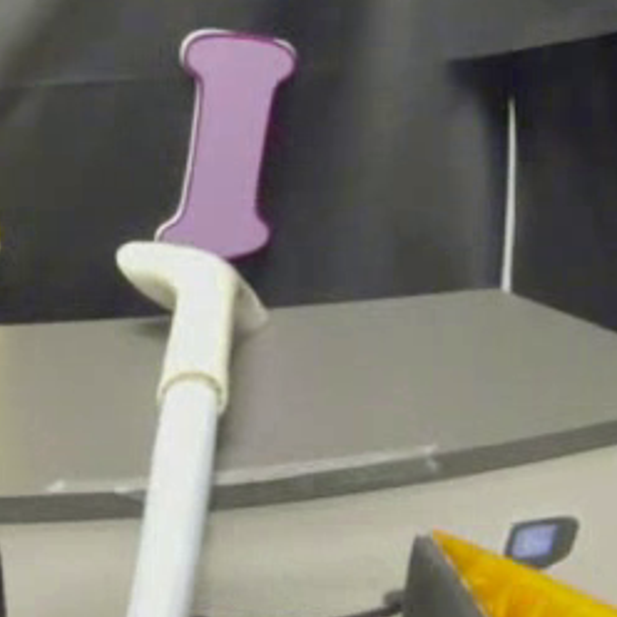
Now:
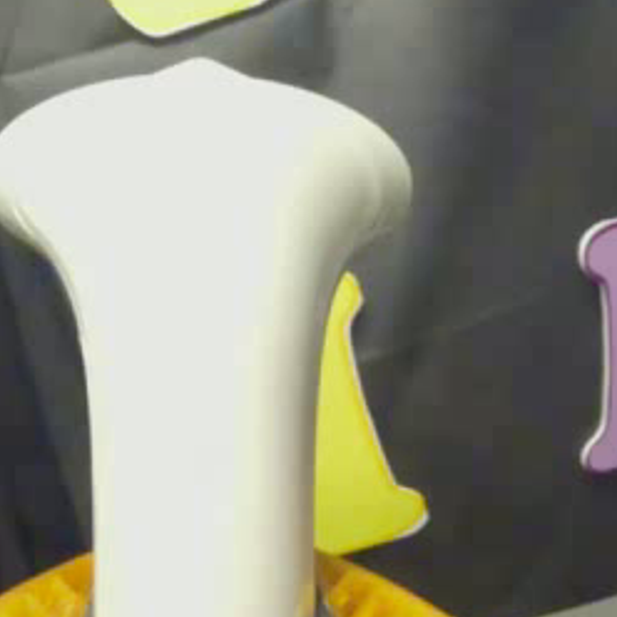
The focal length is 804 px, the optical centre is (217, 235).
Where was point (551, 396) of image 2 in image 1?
[131, 165]
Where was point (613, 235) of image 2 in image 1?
[217, 43]
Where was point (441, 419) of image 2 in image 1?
[26, 159]
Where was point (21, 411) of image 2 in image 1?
out of view
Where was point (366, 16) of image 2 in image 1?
out of view
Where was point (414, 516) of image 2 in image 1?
out of view
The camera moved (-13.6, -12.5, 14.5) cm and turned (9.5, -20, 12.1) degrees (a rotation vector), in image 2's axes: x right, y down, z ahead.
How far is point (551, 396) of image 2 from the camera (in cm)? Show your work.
Same point in image 1: (131, 165)
Lens distortion: too large to triangulate
Estimated depth ≈ 73.0 cm
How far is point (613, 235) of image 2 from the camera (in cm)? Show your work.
Same point in image 1: (217, 43)
Lens distortion: too large to triangulate
Estimated depth ≈ 73.2 cm
